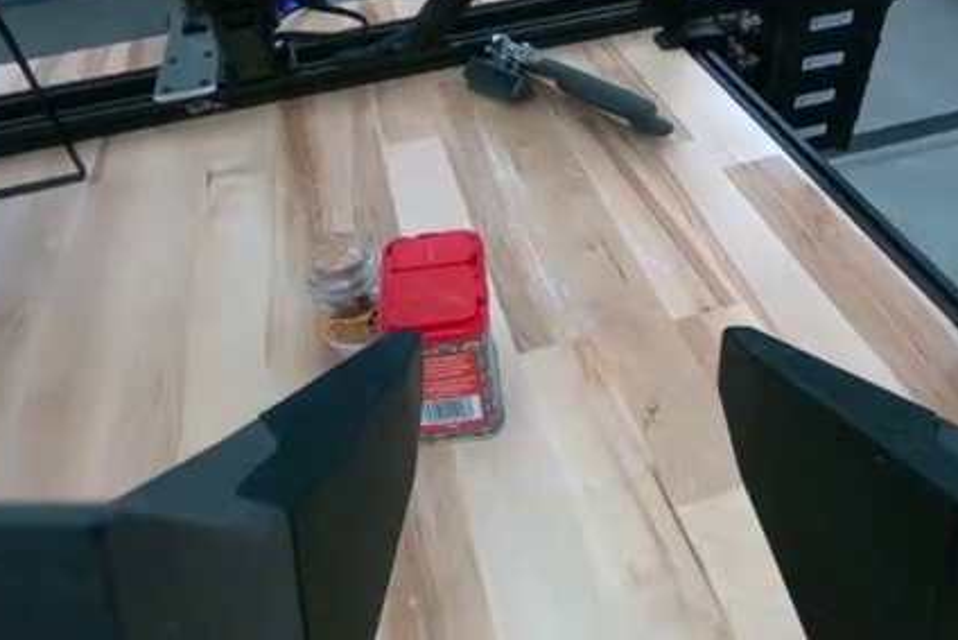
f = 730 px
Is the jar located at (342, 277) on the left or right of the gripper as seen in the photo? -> left
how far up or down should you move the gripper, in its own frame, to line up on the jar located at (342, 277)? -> down 3.6 inches
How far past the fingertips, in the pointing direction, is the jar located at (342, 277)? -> 9.8 inches
